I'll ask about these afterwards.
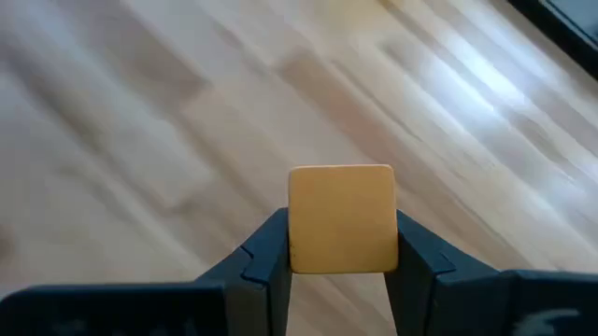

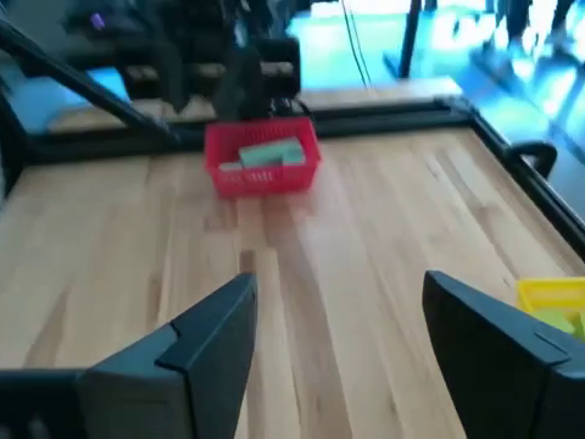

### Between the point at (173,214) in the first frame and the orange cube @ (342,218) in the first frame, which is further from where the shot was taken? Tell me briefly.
The point at (173,214) in the first frame is farther.

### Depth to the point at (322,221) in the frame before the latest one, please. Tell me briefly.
Its depth is about 8.4 cm.

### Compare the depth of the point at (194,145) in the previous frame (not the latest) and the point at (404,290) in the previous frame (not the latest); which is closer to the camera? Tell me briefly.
The point at (404,290) in the previous frame (not the latest) is in front.

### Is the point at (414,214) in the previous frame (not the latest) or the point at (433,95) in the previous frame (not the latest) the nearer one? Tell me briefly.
The nearer one is the point at (414,214) in the previous frame (not the latest).

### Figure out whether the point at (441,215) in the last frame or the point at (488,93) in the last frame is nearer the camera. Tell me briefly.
The nearer one is the point at (441,215) in the last frame.

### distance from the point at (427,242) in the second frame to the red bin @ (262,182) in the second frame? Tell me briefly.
It's about 22.9 cm.

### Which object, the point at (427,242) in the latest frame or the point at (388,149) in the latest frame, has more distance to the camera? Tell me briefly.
That would be the point at (388,149) in the latest frame.

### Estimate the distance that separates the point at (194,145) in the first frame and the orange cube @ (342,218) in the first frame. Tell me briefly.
Around 14.9 cm, point to point.

